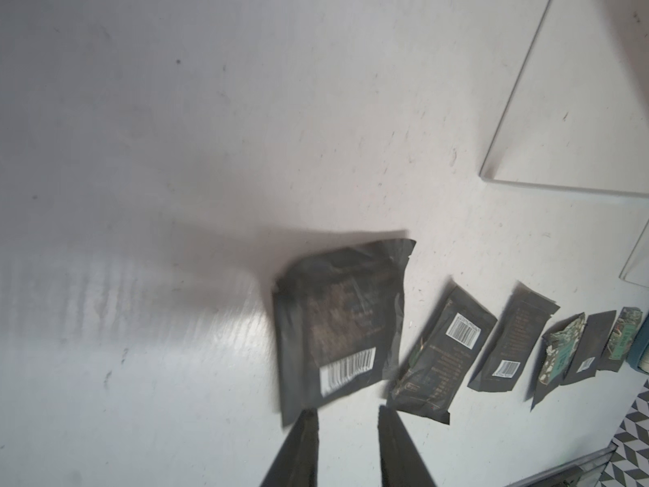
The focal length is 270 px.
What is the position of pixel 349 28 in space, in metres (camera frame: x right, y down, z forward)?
(0.010, -0.079, 0.111)

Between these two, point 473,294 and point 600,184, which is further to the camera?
point 600,184

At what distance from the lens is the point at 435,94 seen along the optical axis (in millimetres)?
135

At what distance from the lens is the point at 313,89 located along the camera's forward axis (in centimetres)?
11.1

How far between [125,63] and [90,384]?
10.9 cm

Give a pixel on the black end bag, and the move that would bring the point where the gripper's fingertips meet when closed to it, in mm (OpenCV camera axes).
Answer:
[341, 321], offset (7, -16, 53)

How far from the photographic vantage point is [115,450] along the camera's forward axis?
0.115m

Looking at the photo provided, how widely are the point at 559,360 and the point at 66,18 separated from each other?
42.3cm

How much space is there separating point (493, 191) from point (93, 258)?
8.11 inches

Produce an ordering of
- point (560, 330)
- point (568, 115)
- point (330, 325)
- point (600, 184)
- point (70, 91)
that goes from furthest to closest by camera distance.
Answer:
point (560, 330) → point (600, 184) → point (568, 115) → point (330, 325) → point (70, 91)

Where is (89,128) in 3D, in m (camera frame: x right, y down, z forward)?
(-0.073, -0.033, 0.088)

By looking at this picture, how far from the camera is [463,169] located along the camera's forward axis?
15.6 cm

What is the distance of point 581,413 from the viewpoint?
397 mm

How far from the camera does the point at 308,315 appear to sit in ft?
0.443

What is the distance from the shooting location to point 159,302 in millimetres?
108

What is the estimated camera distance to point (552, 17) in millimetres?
154

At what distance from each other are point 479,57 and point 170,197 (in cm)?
15.8

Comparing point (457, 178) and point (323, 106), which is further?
point (457, 178)
